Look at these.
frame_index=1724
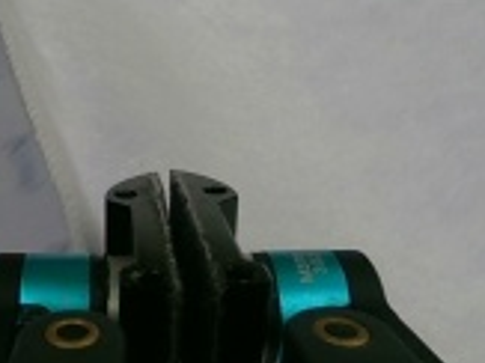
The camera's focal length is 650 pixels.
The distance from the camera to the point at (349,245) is 21.1 centimetres.
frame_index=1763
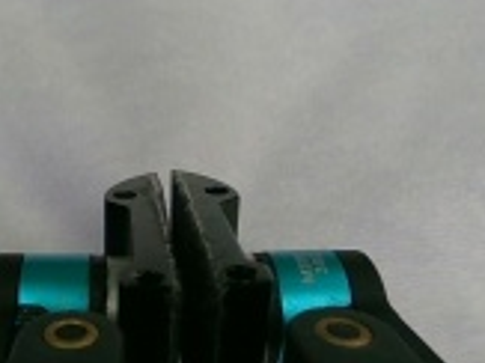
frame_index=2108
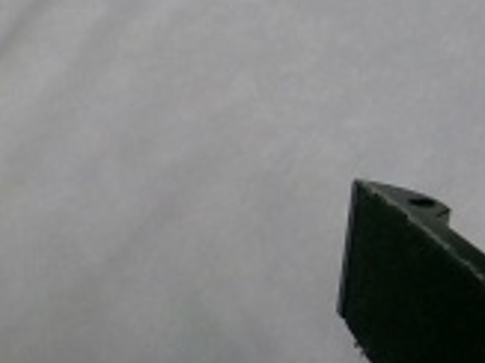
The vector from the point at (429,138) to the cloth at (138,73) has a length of 8.9 centimetres.
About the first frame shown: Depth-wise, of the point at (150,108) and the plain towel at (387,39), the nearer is the point at (150,108).
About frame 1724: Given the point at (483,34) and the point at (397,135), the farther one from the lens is the point at (483,34).
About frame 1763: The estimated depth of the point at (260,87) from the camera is 21.5 centimetres.
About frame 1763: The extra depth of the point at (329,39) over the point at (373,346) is 15.9 centimetres.
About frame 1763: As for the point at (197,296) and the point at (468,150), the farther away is the point at (468,150).
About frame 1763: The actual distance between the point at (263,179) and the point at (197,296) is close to 10.5 centimetres.
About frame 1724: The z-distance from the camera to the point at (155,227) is 9.9 centimetres.
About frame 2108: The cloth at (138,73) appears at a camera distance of 20.8 centimetres.
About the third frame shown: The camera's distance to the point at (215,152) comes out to 19.0 centimetres.
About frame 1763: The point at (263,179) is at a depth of 19.3 centimetres.
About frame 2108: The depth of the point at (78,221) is 17.1 centimetres.
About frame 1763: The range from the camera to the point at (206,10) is 23.4 centimetres.
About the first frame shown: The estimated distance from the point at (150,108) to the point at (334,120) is 6.7 centimetres.
